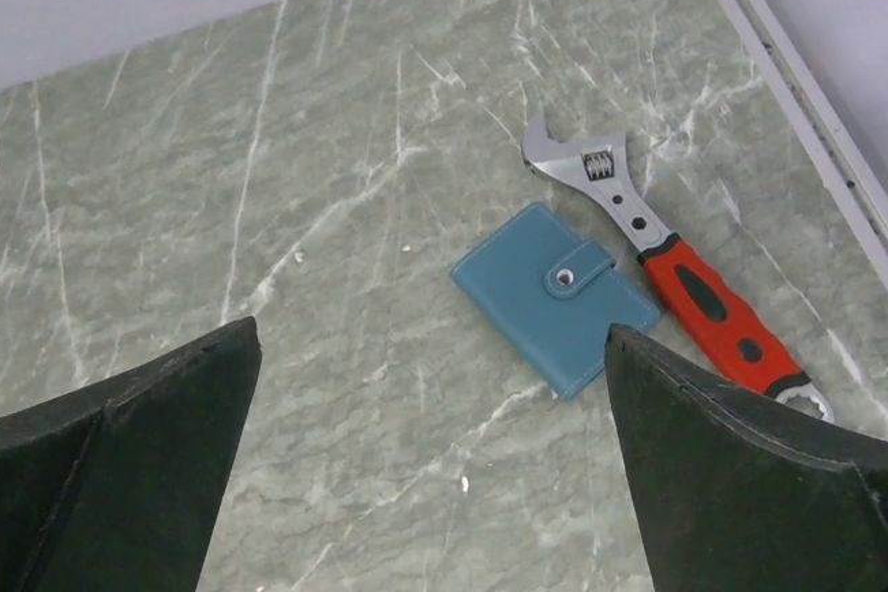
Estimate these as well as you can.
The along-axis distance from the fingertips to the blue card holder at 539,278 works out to 13.6 cm.
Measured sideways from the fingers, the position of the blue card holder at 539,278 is 5.7 cm right.
